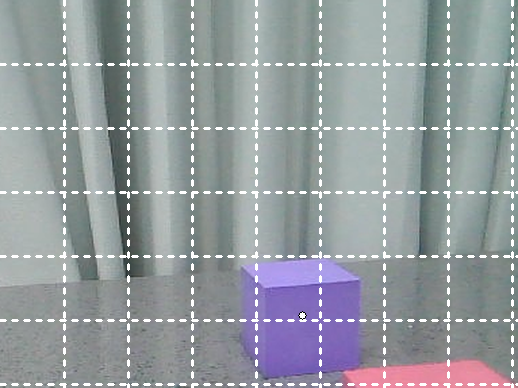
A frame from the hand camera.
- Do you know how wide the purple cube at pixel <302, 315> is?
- Approximately 3.1 inches
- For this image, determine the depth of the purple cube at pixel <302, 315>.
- Approximately 16.1 inches
